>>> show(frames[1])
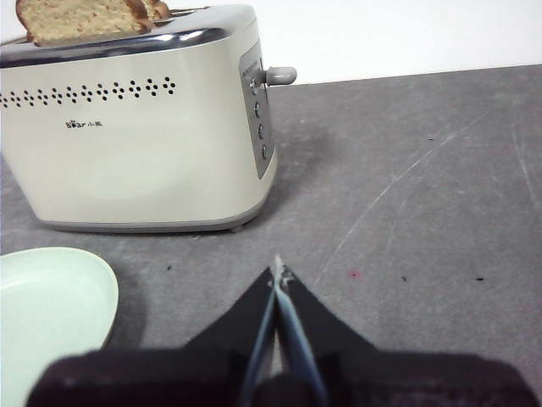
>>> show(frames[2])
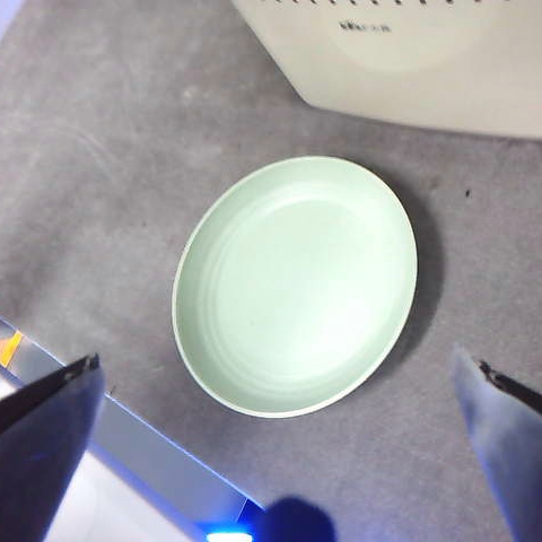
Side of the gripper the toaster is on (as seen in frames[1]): left
